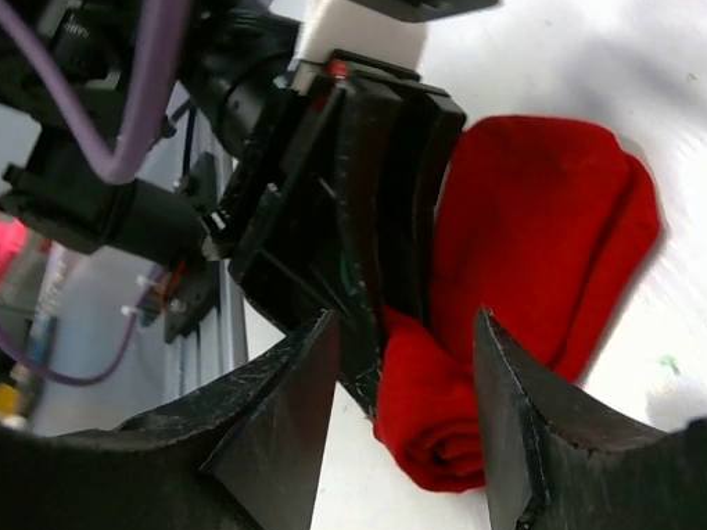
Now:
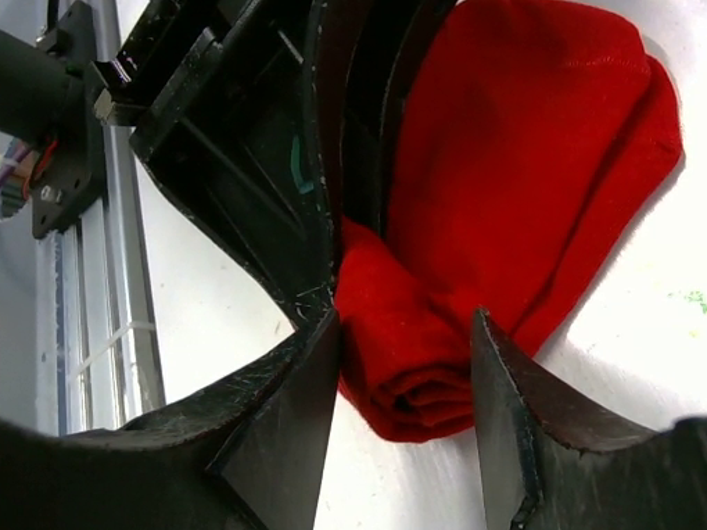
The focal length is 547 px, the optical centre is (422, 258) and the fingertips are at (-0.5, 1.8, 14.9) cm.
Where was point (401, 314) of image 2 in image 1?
[432, 382]
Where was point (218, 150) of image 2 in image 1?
[287, 269]
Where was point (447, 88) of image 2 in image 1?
[470, 198]
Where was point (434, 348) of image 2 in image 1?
[459, 406]
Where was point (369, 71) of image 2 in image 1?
[401, 194]
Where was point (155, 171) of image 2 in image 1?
[246, 289]
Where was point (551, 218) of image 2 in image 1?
[558, 292]
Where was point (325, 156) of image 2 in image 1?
[362, 264]
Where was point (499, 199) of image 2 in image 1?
[515, 281]
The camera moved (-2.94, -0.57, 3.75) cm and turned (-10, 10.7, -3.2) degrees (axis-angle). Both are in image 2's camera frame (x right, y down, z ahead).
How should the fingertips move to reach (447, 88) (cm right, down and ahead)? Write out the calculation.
In image 1: (470, 198)
Lens distortion: small
With the camera's turn undone = (470, 198) rotated by (10, -10.7, 3.2) degrees = (373, 98)
Disparity in x = 373 - 447 = -74 px
Pixels from centre = 373 - 422 = -49 px
Depth = (focal length * move right - pixels from centre * move ahead) / disparity = (547 * (-2.94) - (-49) * 3.75) / (-74) = (-1608.18 - (-183.75)) / (-74) = -1424.43 / (-74) = 19.2 cm
Right of the camera = (x - centre x) * depth / focal length = (447 - 422) * 19.2 / 547 = 0.9 cm
Down from the camera = (y - centre y) * depth / focal length = (88 - 258) * 19.2 / 547 = -6.0 cm
Offset = (right, down, depth) - fingertips = (0.9, -6.0, 19.2) - (-0.5, 1.8, 14.9) = (1.4, -7.8, 4.3) cm
Is that point where the fingertips would close? no
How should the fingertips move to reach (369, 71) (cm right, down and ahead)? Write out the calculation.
In image 1: (401, 194)
Lens distortion: small
With the camera's turn undone = (401, 194) rotated by (10, -10.7, 3.2) degrees = (300, 87)
Disparity in x = 300 - 369 = -69 px
Pixels from centre = 300 - 422 = -122 px
Depth = (focal length * move right - pixels from centre * move ahead) / disparity = (547 * (-2.94) - (-122) * 3.75) / (-69) = (-1608.18 - (-457.5)) / (-69) = -1150.68 / (-69) = 16.7 cm
Right of the camera = (x - centre x) * depth / focal length = (369 - 422) * 16.7 / 547 = -1.6 cm
Down from the camera = (y - centre y) * depth / focal length = (71 - 258) * 16.7 / 547 = -5.7 cm
Offset = (right, down, depth) - fingertips = (-1.6, -5.7, 16.7) - (-0.5, 1.8, 14.9) = (-1.1, -7.5, 1.8) cm
Is that point where the fingertips would close? no
